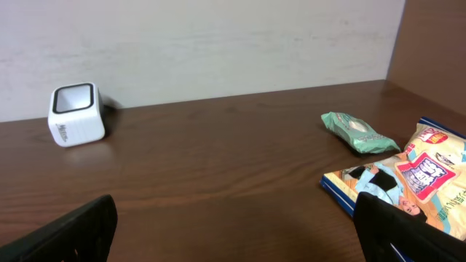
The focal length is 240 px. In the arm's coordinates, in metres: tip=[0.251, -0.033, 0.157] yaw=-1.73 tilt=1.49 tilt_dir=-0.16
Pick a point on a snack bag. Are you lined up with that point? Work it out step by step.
Snack bag: pixel (416, 180)
Going straight down, the gripper lands: below the picture
Gap right in the picture ≈ 0.220 m
Gap up in the picture ≈ 0.157 m
Picture right, in the arm's axes = (cos(yaw), sin(yaw)) = (cos(-1.73), sin(-1.73)) = (-0.159, -0.987)
Picture up, in the arm's axes = (-sin(yaw), cos(yaw)) = (0.987, -0.159)
Move = gap right × picture right + gap up × picture up = 0.220 × (-0.159, -0.987) + 0.157 × (0.987, -0.159) = (0.120, -0.242) m
New position = tip + move = (0.251, -0.033) + (0.120, -0.242) = (0.371, -0.275) m
Length of the move = √(0.120² + (-0.242)²) = 0.270 m
Lined up (within 0.02 m)? 0.270 ≥ 0.02, so no
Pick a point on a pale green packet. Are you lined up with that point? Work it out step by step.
Pale green packet: pixel (348, 126)
Going straight down, the gripper lands: below the picture
Gap right in the picture ≈ 0.193 m
Gap up in the picture ≈ 0.293 m
Picture right, in the arm's axes = (cos(yaw), sin(yaw)) = (cos(-1.73), sin(-1.73)) = (-0.159, -0.987)
Picture up, in the arm's axes = (-sin(yaw), cos(yaw)) = (0.987, -0.159)
Move = gap right × picture right + gap up × picture up = 0.193 × (-0.159, -0.987) + 0.293 × (0.987, -0.159) = (0.259, -0.237) m
New position = tip + move = (0.251, -0.033) + (0.259, -0.237) = (0.510, -0.270) m
Length of the move = √(0.259² + (-0.237)²) = 0.351 m
Lined up (within 0.02 m)? 0.351 ≥ 0.02, so no
